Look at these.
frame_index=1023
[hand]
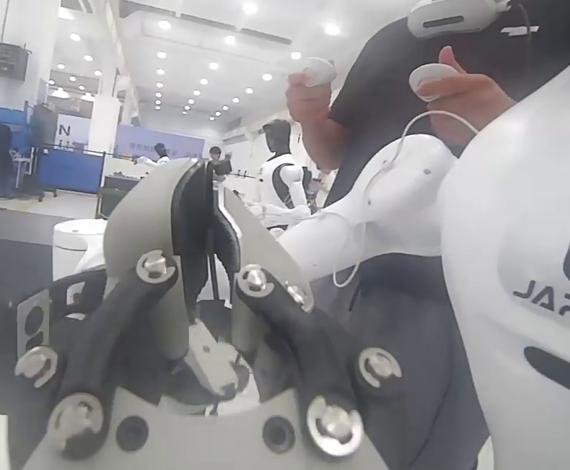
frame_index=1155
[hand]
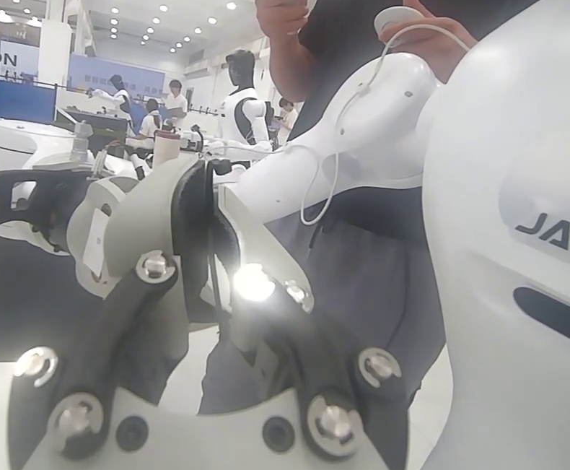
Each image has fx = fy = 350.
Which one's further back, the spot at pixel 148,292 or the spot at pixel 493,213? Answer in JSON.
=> {"answer": "spot at pixel 493,213"}
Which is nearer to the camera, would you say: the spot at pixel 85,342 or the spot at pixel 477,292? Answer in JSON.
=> {"answer": "spot at pixel 85,342"}
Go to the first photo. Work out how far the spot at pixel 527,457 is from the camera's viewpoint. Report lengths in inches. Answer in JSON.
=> {"answer_in": 11.3}
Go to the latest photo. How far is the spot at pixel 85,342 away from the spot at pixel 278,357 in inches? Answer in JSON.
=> {"answer_in": 1.8}
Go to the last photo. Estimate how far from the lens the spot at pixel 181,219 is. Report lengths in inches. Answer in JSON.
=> {"answer_in": 4.5}
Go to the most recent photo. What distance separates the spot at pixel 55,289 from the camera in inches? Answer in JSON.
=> {"answer_in": 29.2}
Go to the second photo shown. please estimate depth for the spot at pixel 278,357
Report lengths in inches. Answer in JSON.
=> {"answer_in": 3.4}
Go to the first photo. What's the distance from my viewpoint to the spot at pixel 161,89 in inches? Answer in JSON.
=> {"answer_in": 277.3}
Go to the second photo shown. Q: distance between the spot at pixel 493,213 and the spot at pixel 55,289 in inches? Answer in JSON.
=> {"answer_in": 33.6}
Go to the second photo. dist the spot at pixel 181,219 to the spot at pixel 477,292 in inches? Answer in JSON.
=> {"answer_in": 8.2}
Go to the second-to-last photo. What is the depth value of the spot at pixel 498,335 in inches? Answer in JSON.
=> {"answer_in": 10.5}
